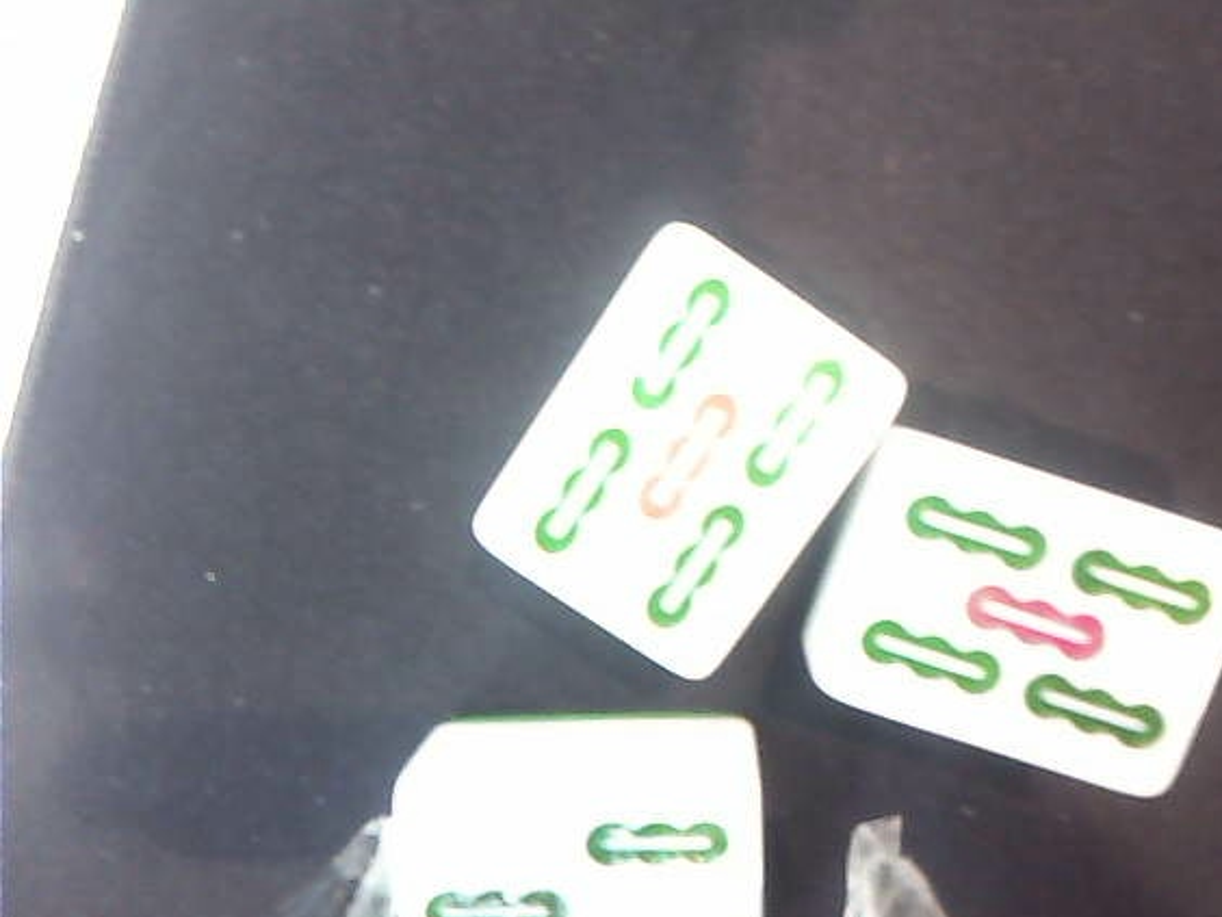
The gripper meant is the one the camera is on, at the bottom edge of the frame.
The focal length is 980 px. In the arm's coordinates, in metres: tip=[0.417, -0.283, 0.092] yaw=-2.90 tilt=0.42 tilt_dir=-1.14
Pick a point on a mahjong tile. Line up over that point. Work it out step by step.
Mahjong tile: at (586, 872)
Going straight down, the gripper lands at: (654, 771)
Error right in the picture ~ -0.008 m
Error up in the picture ~ -0.011 m
Picture right, in the arm's axes = (cos(yaw), sin(yaw)) = (cos(-2.90), sin(-2.90)) = (-0.971, -0.239)
Picture up, in the arm's axes = (-sin(yaw), cos(yaw)) = (0.239, -0.971)
Move = error right * picture right + error up * picture up = -0.008 * (-0.971, -0.239) + (-0.011) * (0.239, -0.971) = (0.005, 0.013) m
New position = tip + move = (0.417, -0.283) + (0.005, 0.013) = (0.422, -0.270) m
Length of the move = sqrt(0.005**2 + 0.013**2) = 0.014 m
Lined up already (within 0.02 m)? 0.014 < 0.02, so yes
